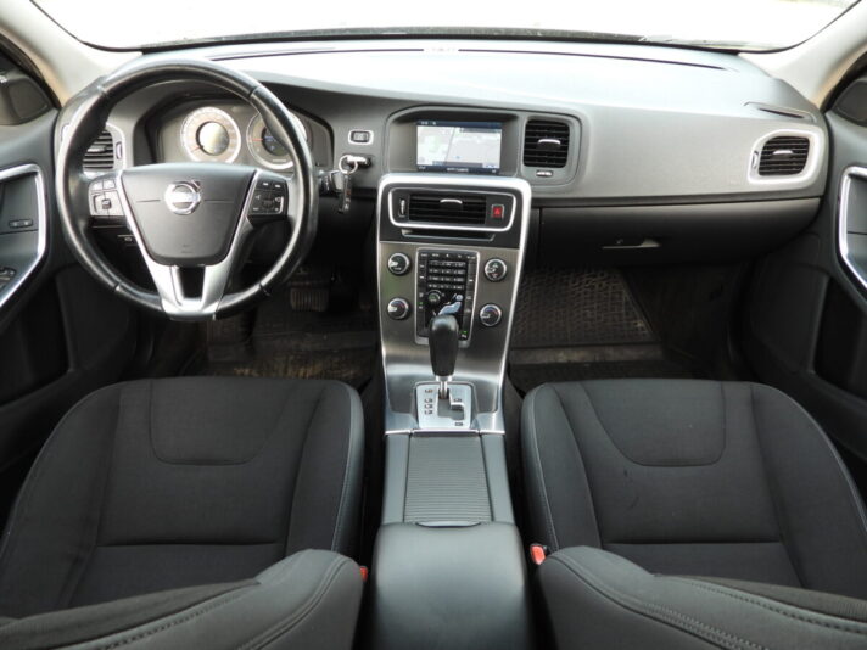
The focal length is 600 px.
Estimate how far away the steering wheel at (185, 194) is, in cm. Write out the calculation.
Edges: (55, 188), (317, 188)
Physical span ≈ 39.4 cm
Apparent span = 317 - 55 = 262 px
Depth = focal length * physical span / apparent span = 600 * 39.4 / 262 = 90.2 cm
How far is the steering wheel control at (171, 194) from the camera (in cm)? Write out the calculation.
Edges: (186, 56), (186, 321)
Physical span ≈ 39.9 cm
Apparent span = 321 - 56 = 265 px
Depth = focal length * physical span / apparent span = 600 * 39.9 / 265 = 90.3 cm
